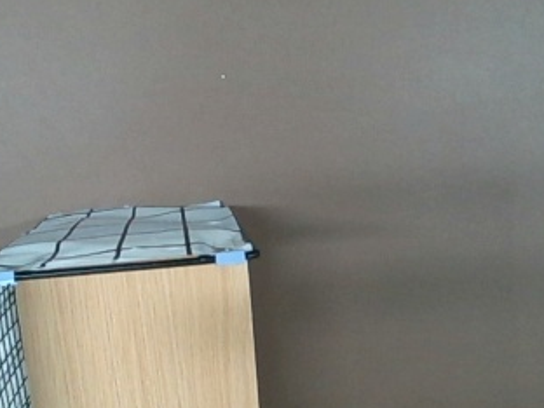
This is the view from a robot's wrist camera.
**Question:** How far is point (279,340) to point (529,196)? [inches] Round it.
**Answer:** roughly 10 inches

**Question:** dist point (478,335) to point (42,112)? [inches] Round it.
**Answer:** roughly 17 inches

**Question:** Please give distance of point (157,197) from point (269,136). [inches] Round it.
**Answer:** roughly 4 inches

